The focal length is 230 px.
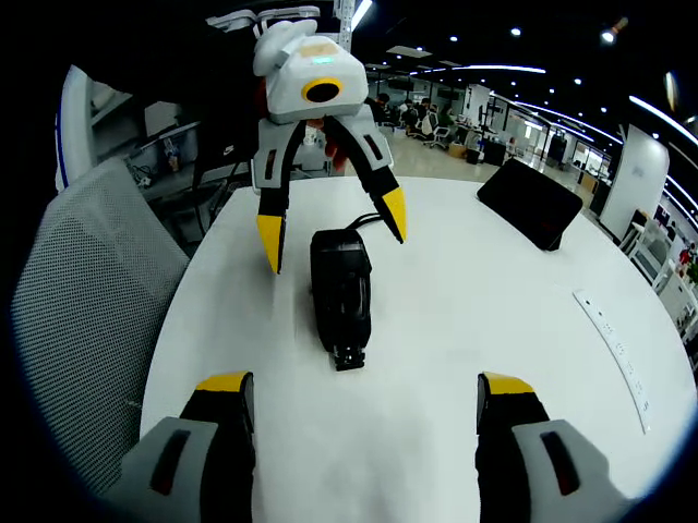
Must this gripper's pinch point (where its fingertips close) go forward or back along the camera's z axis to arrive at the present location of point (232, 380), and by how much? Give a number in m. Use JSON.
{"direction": "back", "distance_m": 0.039}

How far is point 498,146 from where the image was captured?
3.605m

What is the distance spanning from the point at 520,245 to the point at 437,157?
13.039 feet

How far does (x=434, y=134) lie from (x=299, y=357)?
16.844ft

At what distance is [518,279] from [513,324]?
0.299ft

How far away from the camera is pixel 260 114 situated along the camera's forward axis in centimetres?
15.1

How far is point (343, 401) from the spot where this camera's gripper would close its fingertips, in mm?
56

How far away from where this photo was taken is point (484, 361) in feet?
0.599

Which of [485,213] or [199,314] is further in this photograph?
[485,213]

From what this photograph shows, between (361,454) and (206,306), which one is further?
(206,306)

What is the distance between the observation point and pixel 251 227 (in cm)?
34.7

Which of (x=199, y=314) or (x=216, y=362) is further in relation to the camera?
(x=199, y=314)

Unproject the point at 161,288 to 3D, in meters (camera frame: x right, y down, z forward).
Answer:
(-0.263, 0.027, 0.227)

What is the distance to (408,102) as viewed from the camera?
4.494m

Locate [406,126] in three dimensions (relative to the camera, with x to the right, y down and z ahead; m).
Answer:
(1.119, -3.292, 4.590)

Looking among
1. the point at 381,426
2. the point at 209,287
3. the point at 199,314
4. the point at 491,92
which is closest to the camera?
the point at 381,426

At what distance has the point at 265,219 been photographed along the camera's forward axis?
0.172 meters

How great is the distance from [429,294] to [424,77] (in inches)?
250.68

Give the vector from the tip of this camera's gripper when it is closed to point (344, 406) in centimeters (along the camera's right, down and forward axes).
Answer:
(-1.5, 4.5, 2.9)

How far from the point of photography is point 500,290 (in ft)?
0.834

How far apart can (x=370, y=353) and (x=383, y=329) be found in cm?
2.9

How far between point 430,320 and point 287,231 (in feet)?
0.783

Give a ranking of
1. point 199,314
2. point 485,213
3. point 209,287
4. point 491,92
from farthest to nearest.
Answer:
point 491,92, point 485,213, point 209,287, point 199,314

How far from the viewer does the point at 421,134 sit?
4.385 m

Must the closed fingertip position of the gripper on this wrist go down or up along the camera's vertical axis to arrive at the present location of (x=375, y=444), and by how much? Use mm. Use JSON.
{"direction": "down", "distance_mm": 66}

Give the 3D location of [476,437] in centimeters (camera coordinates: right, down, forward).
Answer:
(9.3, 13.4, 12.9)

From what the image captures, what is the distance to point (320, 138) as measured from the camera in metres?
1.103
